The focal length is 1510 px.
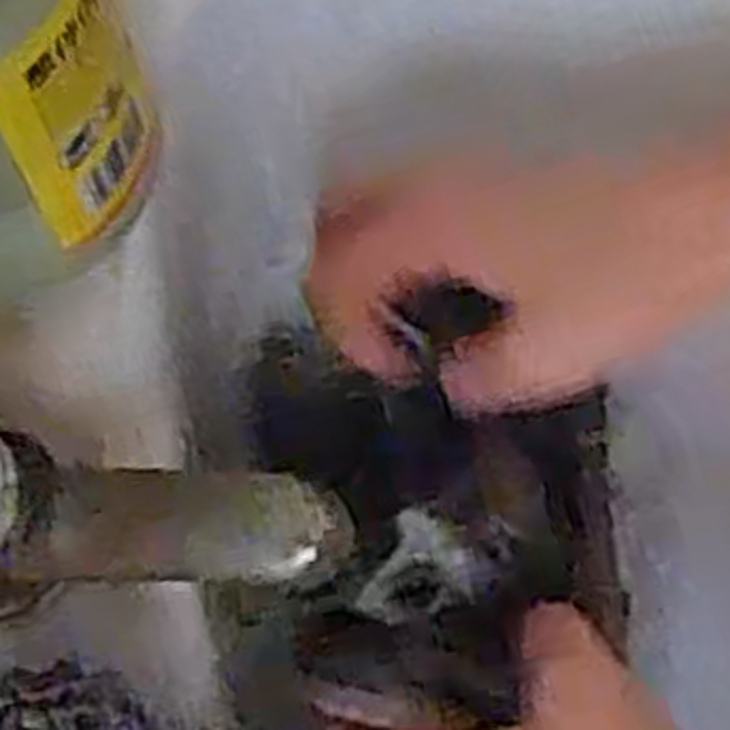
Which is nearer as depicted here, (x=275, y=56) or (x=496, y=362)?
(x=496, y=362)

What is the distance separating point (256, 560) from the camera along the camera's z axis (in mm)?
339

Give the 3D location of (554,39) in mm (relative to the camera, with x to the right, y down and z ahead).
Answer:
(59, -101, 467)

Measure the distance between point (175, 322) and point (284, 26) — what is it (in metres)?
0.10

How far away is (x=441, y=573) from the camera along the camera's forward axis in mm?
407

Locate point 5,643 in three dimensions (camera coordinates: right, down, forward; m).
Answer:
(-0.092, 0.071, 0.388)

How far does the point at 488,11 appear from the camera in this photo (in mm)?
463

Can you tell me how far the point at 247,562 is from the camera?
0.34 meters

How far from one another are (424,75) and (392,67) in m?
0.01

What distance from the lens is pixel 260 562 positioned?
0.34m

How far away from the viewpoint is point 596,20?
46.6cm

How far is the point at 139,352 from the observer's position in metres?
0.41

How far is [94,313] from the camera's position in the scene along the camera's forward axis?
0.41m

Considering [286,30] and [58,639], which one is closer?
[58,639]

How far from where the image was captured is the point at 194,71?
0.45m

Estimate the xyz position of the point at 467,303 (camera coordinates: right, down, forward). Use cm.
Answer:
(2.7, -1.7, 40.7)

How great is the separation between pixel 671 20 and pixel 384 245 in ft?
0.41

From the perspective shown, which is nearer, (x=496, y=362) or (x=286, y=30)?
(x=496, y=362)

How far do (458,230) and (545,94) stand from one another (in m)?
0.08

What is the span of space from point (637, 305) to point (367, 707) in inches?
4.85

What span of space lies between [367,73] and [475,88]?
0.04 metres
